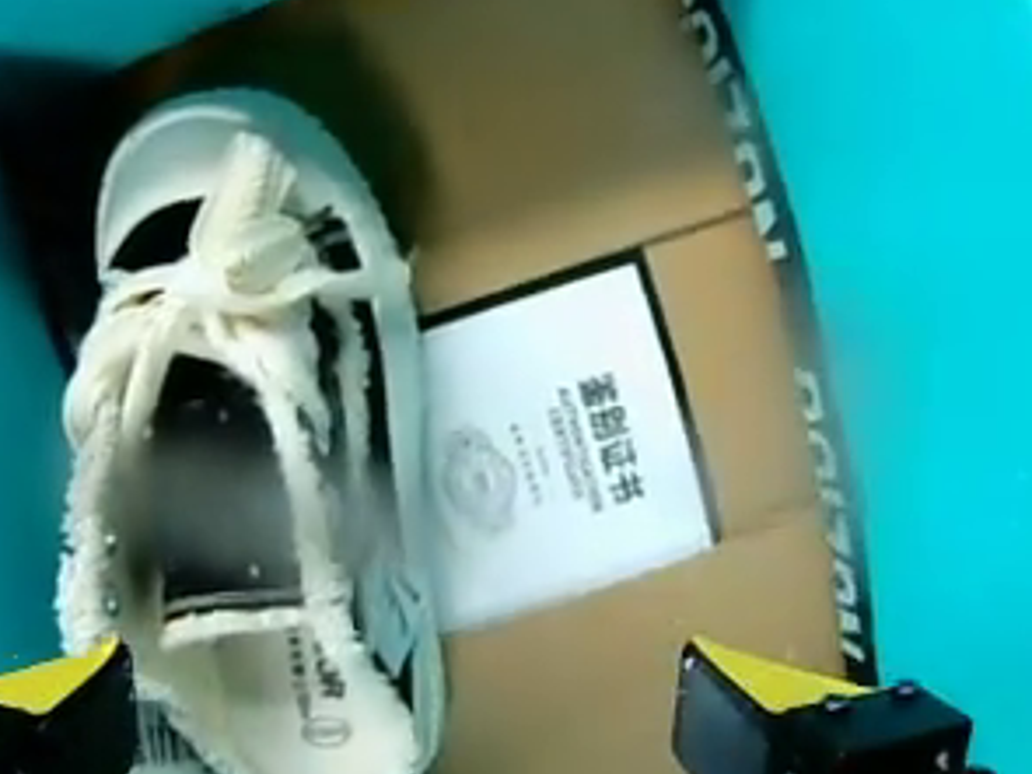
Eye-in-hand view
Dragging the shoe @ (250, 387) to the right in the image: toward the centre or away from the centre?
Toward the centre
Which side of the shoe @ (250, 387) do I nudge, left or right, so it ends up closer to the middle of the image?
Left
